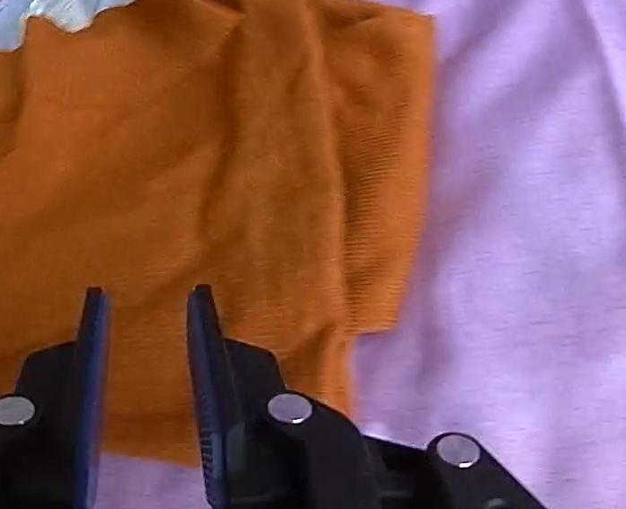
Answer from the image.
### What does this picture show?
A black gripper is over an orange garment lying on a lilac sheet, with part of something pale blue and white at the top left.

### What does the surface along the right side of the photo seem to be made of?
Woven fabric

### Looking at this photo, what's the depth of the surface at <536, 80>?
18.2 centimeters.

### I want to know how far the surface at <439, 217> is from the camera.
17.9 centimeters.

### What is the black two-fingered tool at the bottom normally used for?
It is used to grip and pick things up.

### depth from camera for the folded orange garment seen at <140, 191>
20.1 centimeters.

